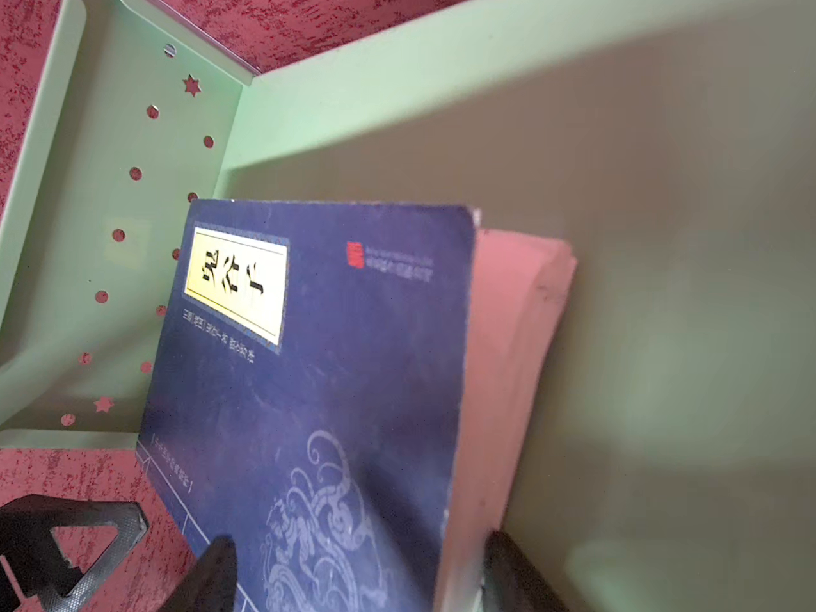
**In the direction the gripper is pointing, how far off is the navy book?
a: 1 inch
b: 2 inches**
a

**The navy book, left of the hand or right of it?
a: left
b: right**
a

